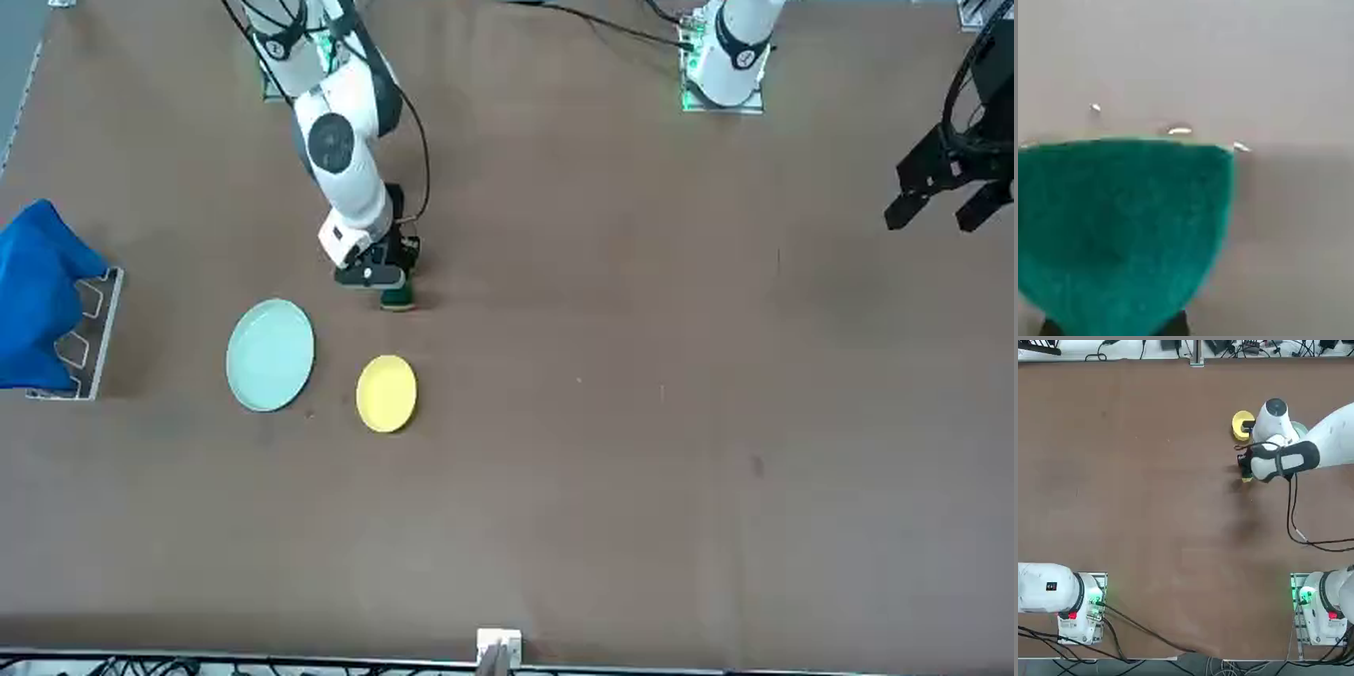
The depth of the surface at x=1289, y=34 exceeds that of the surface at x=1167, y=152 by 48 mm.
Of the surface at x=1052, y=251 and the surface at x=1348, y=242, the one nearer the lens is the surface at x=1052, y=251.
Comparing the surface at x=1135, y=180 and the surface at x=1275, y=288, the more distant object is the surface at x=1275, y=288.
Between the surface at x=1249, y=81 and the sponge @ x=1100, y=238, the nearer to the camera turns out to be the sponge @ x=1100, y=238.
